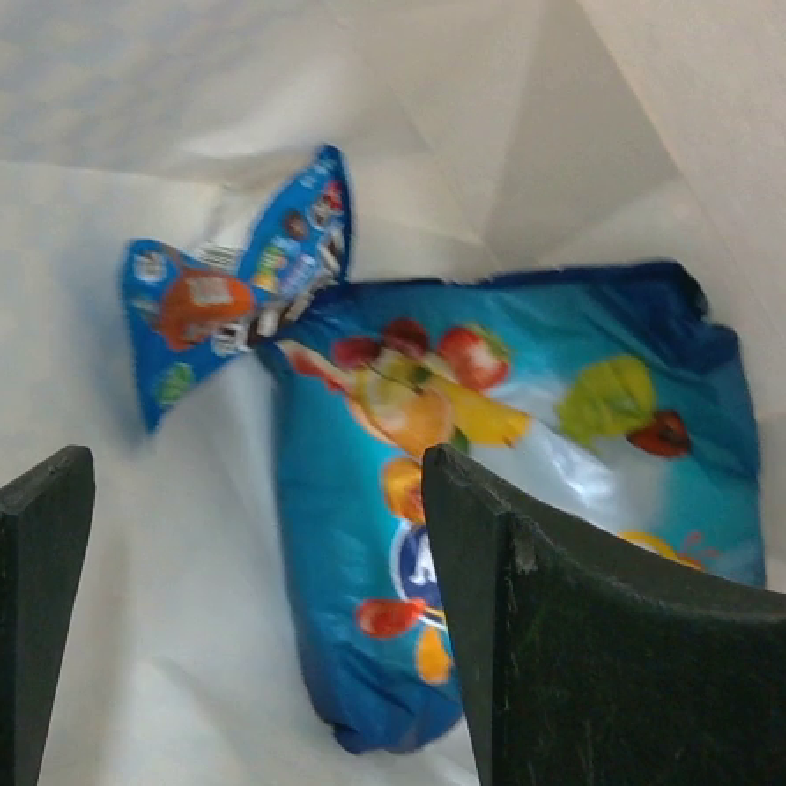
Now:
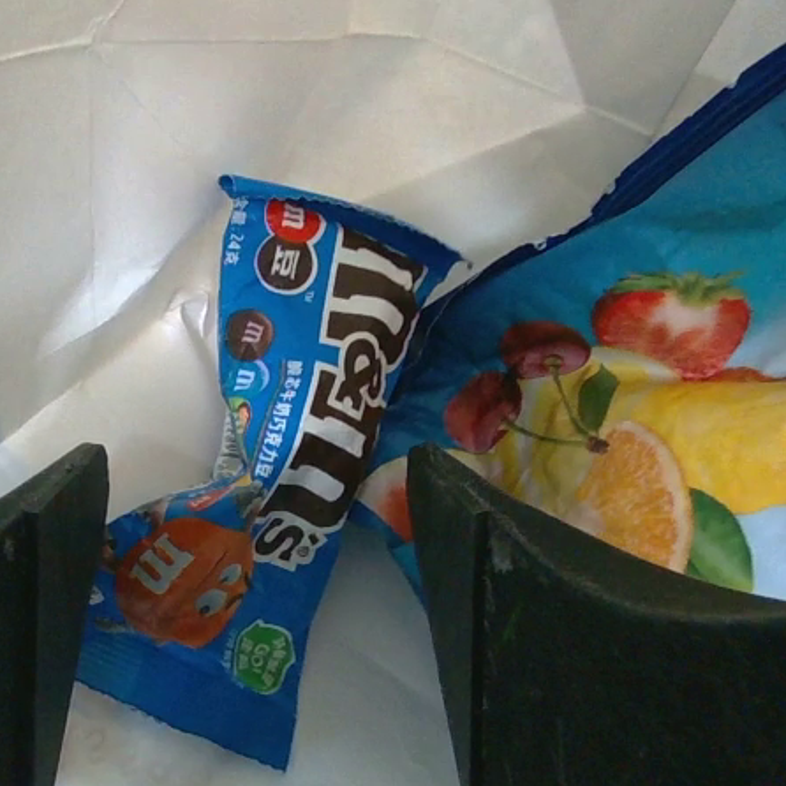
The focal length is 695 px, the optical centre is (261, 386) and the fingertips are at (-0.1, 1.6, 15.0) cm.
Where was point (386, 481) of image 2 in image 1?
[294, 349]
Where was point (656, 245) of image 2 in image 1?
[492, 314]
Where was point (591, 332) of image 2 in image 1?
[437, 343]
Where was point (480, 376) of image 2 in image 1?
[362, 337]
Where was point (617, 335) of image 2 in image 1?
[447, 352]
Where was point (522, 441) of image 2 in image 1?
[373, 374]
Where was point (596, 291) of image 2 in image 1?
[454, 321]
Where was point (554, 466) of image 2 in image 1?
[389, 390]
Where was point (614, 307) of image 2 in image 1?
[457, 335]
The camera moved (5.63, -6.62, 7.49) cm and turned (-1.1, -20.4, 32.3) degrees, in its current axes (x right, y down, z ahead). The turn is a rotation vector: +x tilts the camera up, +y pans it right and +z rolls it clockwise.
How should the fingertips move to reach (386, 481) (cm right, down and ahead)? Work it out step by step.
Match in image 1: (294, 349)
Lens distortion: small
Corrected for the turn = (294, 349) rotated by (1.1, 20.4, -32.3) degrees = (512, 248)
Shift in y = 248 - 481 = -233 px
Pixels from centre = 248 - 386 = -138 px
Depth = (focal length * move down - pixels from centre * move ahead) / shift = (695 * (-6.62) - (-138) * 7.49) / (-233) = (-4600.9 - (-1033.62)) / (-233) = -3567.28 / (-233) = 15.3 cm
Right of the camera = (x - centre x) * depth / focal length = (386 - 261) * 15.3 / 695 = 2.8 cm
Down from the camera = (y - centre y) * depth / focal length = (481 - 386) * 15.3 / 695 = 2.1 cm
From the fingertips = (right, down, depth) - fingertips = (2.8, 2.1, 15.3) - (-0.1, 1.6, 15.0) = (2.9, 0.5, 0.3) cm
Would the fingertips close on that exact spot? maybe
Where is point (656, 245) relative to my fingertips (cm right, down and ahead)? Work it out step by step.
Match in image 1: (492, 314)
Lens distortion: small
Corrected for the turn = (492, 314) rotated by (1.1, 20.4, -32.3) degrees = (703, 74)
Shift in y = 74 - 245 = -171 px
Pixels from centre = 74 - 386 = -312 px
Depth = (focal length * move down - pixels from centre * move ahead) / shift = (695 * (-6.62) - (-312) * 7.49) / (-171) = (-4600.9 - (-2336.88)) / (-171) = -2264.02 / (-171) = 13.2 cm
Right of the camera = (x - centre x) * depth / focal length = (656 - 261) * 13.2 / 695 = 7.5 cm
Down from the camera = (y - centre y) * depth / focal length = (245 - 386) * 13.2 / 695 = -2.7 cm
From the fingertips = (right, down, depth) - fingertips = (7.5, -2.7, 13.2) - (-0.1, 1.6, 15.0) = (7.6, -4.3, -1.8) cm
Would the fingertips close on that exact spot? no
